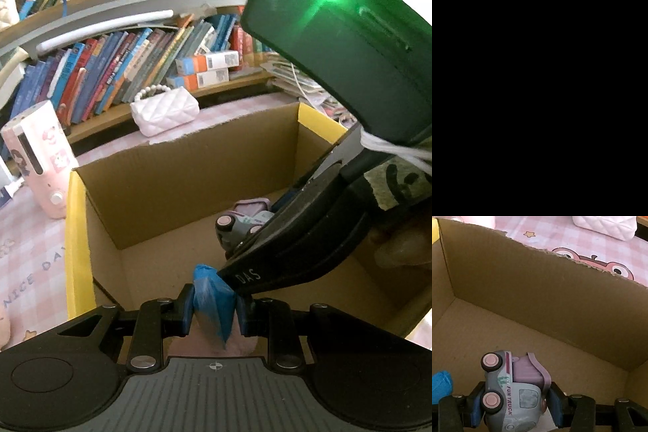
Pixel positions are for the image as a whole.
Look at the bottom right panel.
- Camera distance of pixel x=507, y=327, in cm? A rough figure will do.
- 24 cm
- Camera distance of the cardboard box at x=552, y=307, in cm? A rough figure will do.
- 19 cm
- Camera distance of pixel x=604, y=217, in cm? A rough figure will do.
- 34 cm
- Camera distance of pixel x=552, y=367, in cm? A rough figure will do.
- 22 cm
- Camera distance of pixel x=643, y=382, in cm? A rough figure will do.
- 17 cm
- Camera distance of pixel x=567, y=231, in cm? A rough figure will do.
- 36 cm
